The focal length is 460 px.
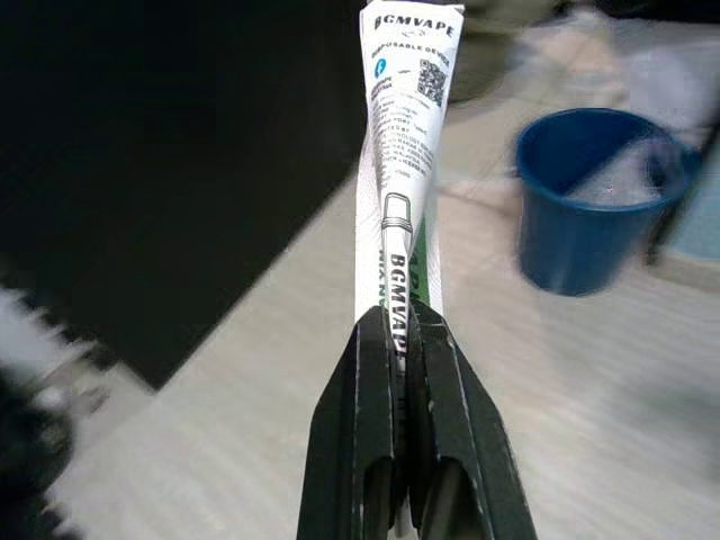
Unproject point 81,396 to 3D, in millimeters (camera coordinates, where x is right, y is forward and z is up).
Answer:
(-625, 1030, -281)

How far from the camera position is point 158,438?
95.1 cm

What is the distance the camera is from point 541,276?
102.4 centimetres

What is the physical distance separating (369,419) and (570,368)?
3.166 ft

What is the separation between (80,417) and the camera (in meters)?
1.00

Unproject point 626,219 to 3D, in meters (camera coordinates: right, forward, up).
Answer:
(0.472, 0.831, 0.090)

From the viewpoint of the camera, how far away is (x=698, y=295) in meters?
0.98

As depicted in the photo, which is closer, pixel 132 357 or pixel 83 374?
pixel 132 357

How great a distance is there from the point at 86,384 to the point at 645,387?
117.6 cm

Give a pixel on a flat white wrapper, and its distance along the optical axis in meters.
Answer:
(403, 169), 0.113 meters

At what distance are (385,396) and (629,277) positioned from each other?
112.6cm

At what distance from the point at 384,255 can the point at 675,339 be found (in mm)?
1043

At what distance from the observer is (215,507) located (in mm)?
849

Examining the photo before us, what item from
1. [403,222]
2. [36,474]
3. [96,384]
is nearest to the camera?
[403,222]

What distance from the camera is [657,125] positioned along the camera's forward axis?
0.87 metres

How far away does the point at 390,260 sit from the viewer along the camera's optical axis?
0.10 m

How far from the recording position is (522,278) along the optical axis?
1.07 meters
